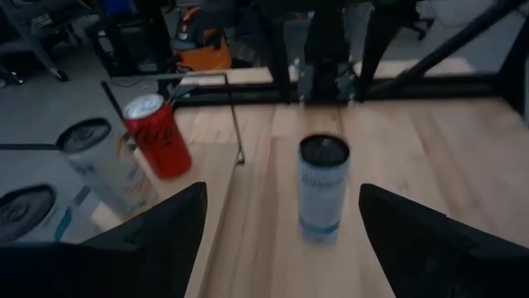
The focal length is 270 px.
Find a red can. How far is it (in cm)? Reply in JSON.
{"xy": [147, 112], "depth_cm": 35.1}
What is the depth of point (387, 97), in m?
0.60
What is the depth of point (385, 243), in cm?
8.9
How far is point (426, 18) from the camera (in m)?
3.10
